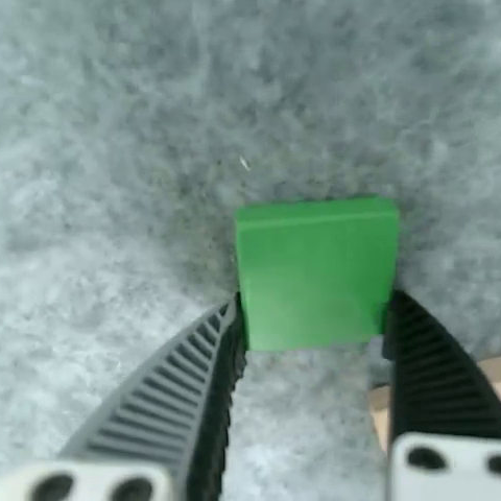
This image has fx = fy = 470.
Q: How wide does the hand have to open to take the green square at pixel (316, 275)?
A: roughly 3.5 cm
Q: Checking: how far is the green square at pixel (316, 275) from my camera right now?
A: roughly 10.4 cm
